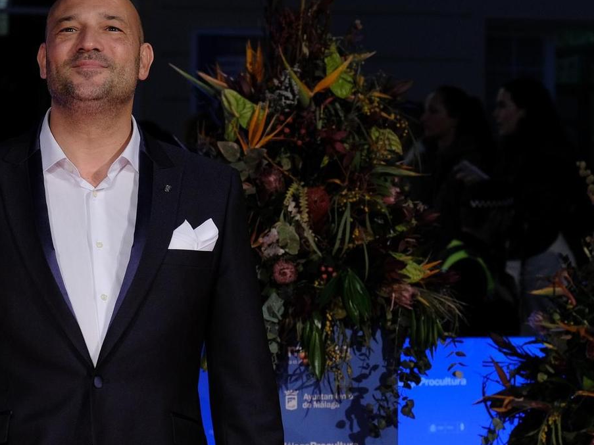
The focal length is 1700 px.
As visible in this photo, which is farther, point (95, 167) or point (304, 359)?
point (304, 359)

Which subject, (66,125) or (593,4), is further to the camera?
(593,4)

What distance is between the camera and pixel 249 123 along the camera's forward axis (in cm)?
473

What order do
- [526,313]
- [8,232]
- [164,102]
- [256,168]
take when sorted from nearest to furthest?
[8,232] < [256,168] < [526,313] < [164,102]

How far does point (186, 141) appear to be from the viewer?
22.4ft

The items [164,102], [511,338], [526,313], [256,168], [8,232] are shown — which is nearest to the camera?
[8,232]

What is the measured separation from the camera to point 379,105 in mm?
4851

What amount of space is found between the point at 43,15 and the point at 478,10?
4.29 meters

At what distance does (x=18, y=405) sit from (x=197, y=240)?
475 millimetres

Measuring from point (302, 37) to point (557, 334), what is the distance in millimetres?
1125

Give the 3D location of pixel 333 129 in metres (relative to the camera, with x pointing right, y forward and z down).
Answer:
(0.10, 4.70, -0.26)

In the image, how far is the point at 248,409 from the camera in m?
3.34

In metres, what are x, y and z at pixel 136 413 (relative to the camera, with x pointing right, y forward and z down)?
(-0.30, 3.22, 0.36)

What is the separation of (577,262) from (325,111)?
118 inches

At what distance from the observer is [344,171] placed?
4.70 metres

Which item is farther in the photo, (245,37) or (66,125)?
(245,37)

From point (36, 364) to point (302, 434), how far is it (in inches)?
66.1

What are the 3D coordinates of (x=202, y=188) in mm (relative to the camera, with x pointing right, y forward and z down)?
(-191, 3427, -69)

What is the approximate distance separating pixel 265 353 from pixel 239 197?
332 mm

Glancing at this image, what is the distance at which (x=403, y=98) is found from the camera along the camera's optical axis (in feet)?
17.2

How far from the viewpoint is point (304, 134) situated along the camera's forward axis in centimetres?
473

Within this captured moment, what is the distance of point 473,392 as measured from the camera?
579cm

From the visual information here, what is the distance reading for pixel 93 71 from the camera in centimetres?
334
